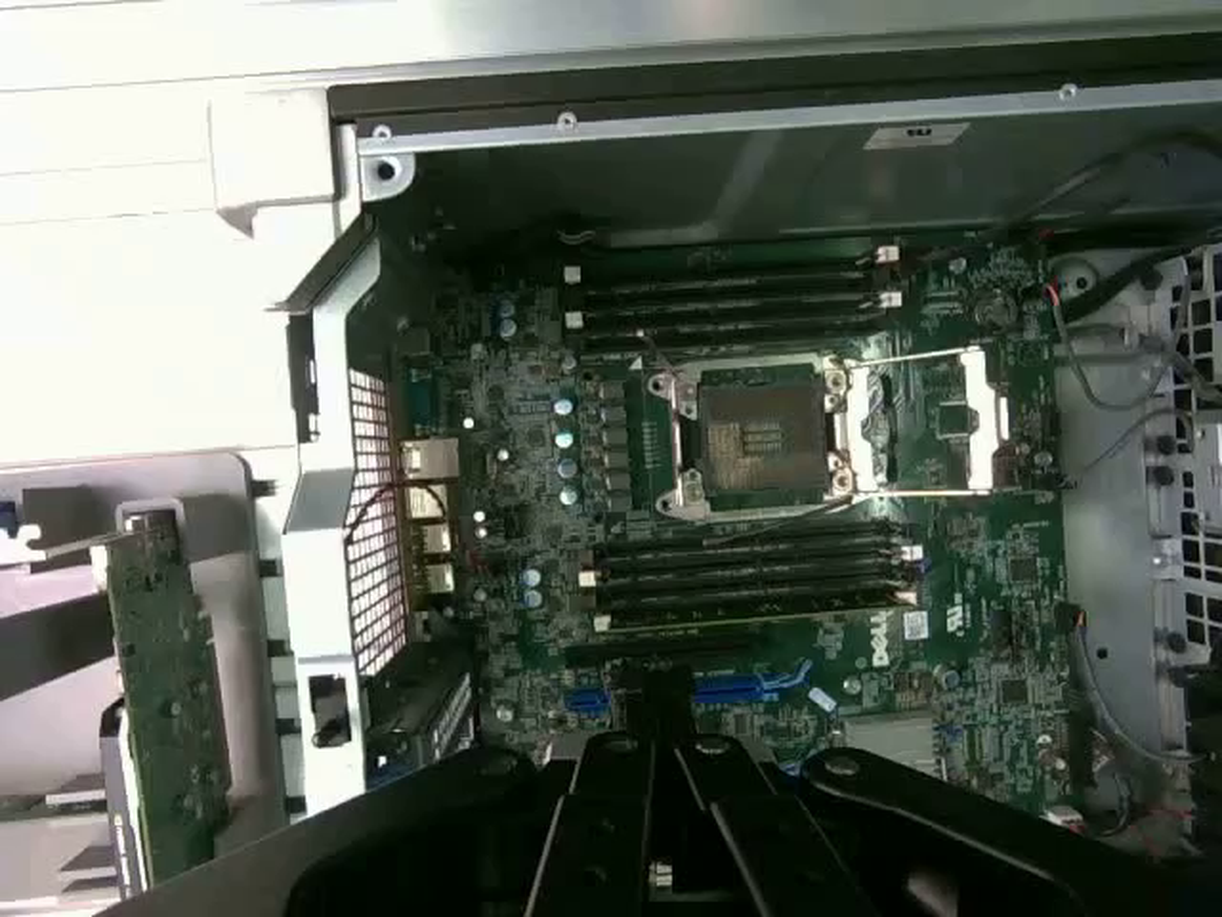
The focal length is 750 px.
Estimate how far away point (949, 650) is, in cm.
35.8
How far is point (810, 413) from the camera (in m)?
0.352
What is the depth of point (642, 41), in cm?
20.0
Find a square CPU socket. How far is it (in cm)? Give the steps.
Position in the image: (760, 430)
Opposite edges: (704, 439), (824, 433)
Size in the image = √((824 − 704)² + (439 − 433)²) = 120 px
Actual size ≈ 5.6 cm
Depth = focal length × actual size ÷ size in the image = 750 × 5.6 ÷ 120 = 35.0 cm
